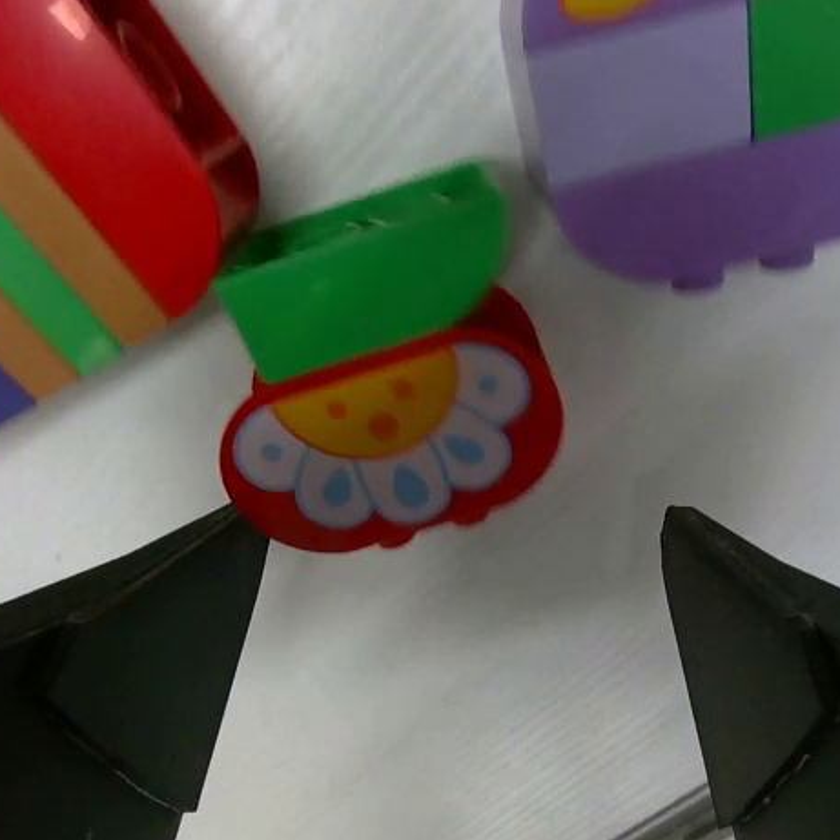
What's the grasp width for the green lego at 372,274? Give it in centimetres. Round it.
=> Looks like 5 centimetres.
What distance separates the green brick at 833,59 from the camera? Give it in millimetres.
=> I'd say 104 millimetres.
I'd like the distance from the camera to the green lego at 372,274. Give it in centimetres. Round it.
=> 11 centimetres from the camera.
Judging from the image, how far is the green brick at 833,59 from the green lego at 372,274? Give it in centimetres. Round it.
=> roughly 8 centimetres
